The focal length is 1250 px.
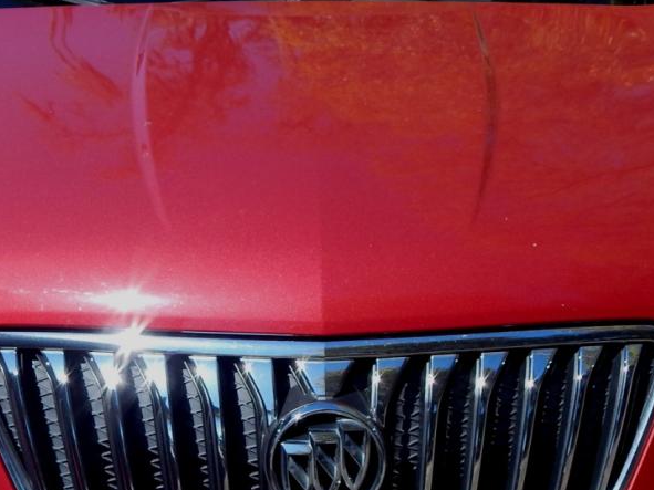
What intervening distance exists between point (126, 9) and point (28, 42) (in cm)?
25

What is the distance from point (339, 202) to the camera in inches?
70.2

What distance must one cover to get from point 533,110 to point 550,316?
551 millimetres

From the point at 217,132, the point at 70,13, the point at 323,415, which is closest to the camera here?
the point at 323,415

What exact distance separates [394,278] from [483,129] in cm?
47

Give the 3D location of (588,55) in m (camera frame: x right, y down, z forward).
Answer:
(0.49, -0.35, 2.35)

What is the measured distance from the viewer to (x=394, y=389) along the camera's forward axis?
1.62m

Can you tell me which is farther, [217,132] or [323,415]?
[217,132]

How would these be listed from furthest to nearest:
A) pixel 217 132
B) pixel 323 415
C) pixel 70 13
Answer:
pixel 70 13 → pixel 217 132 → pixel 323 415

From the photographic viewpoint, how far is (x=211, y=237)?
1707 millimetres

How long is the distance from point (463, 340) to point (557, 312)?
5.3 inches

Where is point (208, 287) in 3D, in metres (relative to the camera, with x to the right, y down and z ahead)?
(-0.16, 0.06, 1.63)

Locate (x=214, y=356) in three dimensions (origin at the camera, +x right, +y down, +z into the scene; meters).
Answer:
(-0.15, 0.15, 1.62)

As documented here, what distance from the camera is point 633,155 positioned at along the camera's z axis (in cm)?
198

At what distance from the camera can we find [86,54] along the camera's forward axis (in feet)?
7.68

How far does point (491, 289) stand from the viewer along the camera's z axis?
5.44ft

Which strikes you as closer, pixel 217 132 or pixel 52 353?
pixel 52 353

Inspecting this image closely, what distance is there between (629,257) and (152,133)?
0.77m

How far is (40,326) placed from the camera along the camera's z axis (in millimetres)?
1657

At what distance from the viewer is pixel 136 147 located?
1.95 m

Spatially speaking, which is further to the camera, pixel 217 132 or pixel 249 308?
pixel 217 132

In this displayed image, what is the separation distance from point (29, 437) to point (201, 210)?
0.39m

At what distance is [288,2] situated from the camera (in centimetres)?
262
